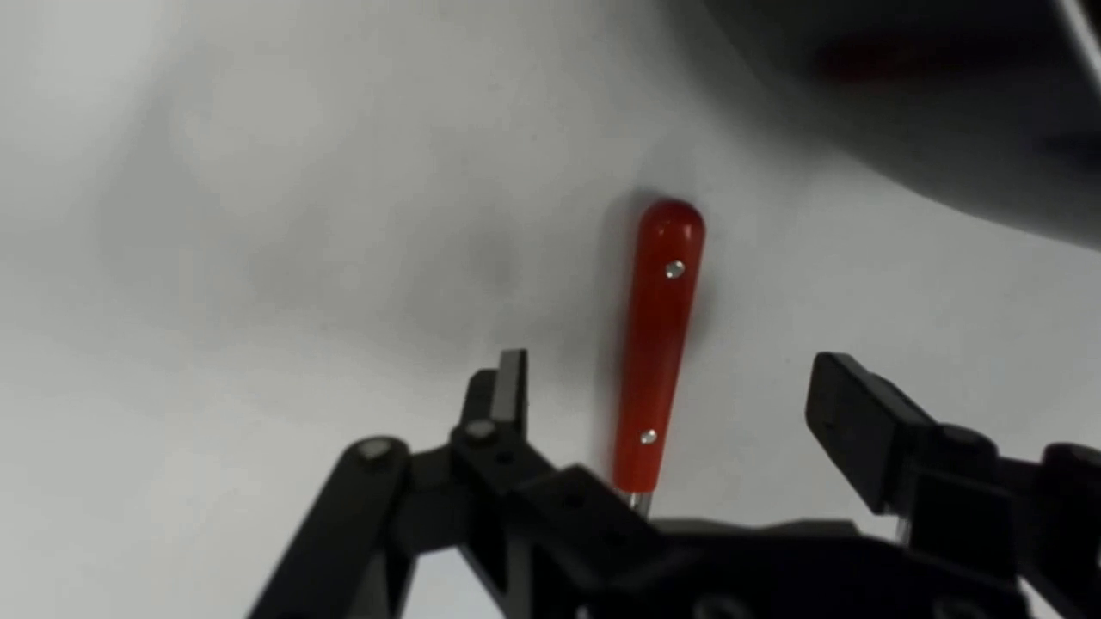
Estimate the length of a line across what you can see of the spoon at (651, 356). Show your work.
Real size ≈ 1.7 cm
Opposite edges: (622, 352), (681, 361)
Size in the image = √((681 - 622)² + (361 - 352)²) = 60 px
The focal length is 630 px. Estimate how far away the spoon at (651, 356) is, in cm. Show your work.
Depth = focal length × real size / size in the image = 630 × 1.7 / 60 = 17.9 cm
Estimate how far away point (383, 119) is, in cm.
15.1
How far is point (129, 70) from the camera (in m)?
0.139
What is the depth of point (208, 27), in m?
0.139
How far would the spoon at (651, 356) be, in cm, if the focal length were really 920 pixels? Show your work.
Depth = focal length × real size / size in the image = 920 × 1.7 / 60 = 26.1 cm
